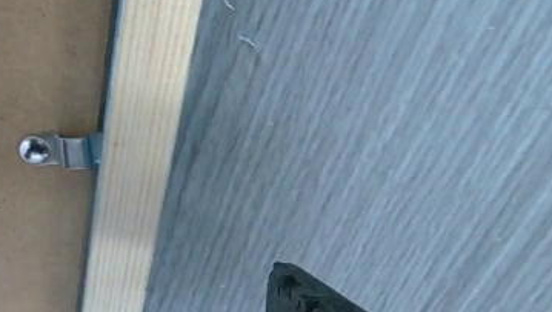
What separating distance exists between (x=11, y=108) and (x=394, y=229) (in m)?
0.103

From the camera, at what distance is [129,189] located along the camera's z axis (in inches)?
5.78

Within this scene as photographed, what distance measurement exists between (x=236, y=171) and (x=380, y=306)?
6.5 cm

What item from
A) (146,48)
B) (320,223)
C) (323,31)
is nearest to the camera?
(146,48)

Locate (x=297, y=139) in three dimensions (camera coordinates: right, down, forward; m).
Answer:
(0.004, -0.004, 0.163)

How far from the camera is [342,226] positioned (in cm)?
18.0

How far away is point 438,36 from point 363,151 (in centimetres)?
3.1

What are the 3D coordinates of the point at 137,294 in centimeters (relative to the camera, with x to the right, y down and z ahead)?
(-3.4, 3.4, 16.1)

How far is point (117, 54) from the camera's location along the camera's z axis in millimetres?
129

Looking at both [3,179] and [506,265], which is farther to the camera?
[506,265]

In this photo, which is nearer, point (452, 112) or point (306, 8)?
point (306, 8)

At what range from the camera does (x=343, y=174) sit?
171 millimetres

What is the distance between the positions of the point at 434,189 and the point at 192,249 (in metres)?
0.063

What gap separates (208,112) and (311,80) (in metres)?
0.024

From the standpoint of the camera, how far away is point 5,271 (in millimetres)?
163

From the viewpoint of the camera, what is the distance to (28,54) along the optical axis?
0.137m

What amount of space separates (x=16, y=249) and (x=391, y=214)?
0.098 metres

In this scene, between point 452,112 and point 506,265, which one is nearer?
point 452,112

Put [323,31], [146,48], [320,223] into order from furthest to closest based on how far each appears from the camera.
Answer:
[320,223]
[323,31]
[146,48]

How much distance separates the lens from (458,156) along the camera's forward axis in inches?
6.88

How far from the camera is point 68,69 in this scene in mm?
140

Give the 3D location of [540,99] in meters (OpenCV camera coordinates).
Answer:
(0.060, -0.013, 0.170)

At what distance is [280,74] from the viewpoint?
0.153 metres
